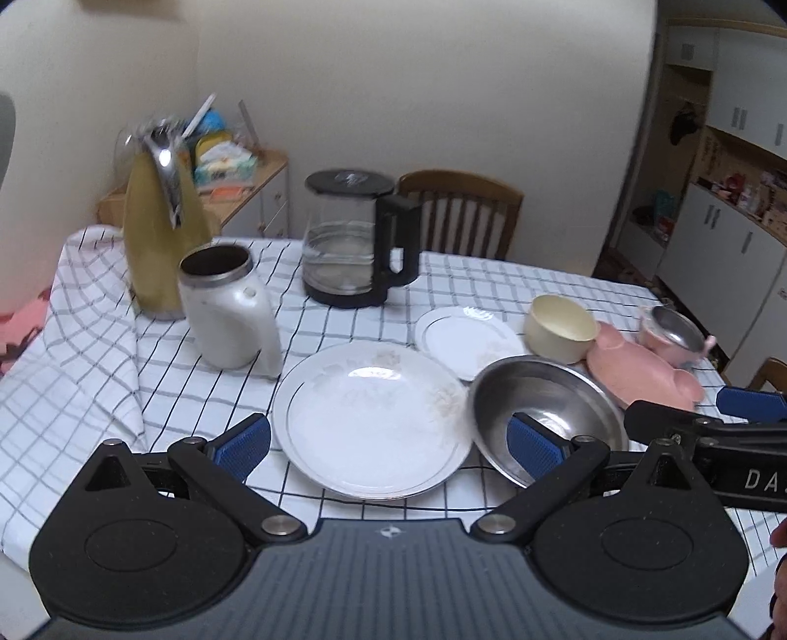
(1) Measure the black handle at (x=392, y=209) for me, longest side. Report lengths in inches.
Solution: approx. 4.8 inches
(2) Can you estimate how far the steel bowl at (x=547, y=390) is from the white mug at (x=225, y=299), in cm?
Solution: approx. 37.7 centimeters
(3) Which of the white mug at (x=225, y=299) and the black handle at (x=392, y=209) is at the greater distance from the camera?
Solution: the black handle
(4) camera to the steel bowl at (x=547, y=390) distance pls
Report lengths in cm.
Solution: approx. 41.2 centimeters
